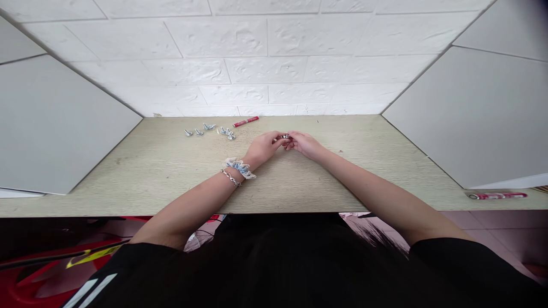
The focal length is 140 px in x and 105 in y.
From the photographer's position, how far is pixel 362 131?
427 millimetres

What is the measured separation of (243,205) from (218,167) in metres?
0.14

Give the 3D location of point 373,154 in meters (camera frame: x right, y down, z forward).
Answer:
(0.278, -0.001, 0.363)

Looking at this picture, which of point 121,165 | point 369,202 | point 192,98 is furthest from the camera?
point 192,98

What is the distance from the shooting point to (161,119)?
49.4 centimetres

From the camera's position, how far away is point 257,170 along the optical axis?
1.073 ft

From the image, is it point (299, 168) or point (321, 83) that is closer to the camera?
point (299, 168)

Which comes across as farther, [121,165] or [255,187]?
[121,165]

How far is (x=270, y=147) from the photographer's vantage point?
0.984ft

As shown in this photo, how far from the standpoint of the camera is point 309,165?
33.8 cm

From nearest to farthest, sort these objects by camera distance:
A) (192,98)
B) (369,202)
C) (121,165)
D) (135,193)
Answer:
(369,202) < (135,193) < (121,165) < (192,98)

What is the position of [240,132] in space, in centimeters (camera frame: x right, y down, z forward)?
(-9.1, -9.5, 43.1)

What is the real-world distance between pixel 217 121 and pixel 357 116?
50.6 centimetres

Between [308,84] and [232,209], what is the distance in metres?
0.46

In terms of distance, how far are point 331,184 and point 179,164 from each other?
0.38 m

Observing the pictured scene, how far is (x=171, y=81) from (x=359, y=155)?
1.892 ft

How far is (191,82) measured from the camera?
1.235ft

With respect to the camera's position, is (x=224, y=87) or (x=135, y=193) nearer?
(x=135, y=193)

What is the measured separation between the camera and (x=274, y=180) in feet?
1.01

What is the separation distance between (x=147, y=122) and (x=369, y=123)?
2.528 ft

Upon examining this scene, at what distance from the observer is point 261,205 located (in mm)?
269

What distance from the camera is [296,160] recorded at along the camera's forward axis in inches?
13.73

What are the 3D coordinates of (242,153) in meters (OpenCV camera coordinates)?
(-0.073, -0.005, 0.370)
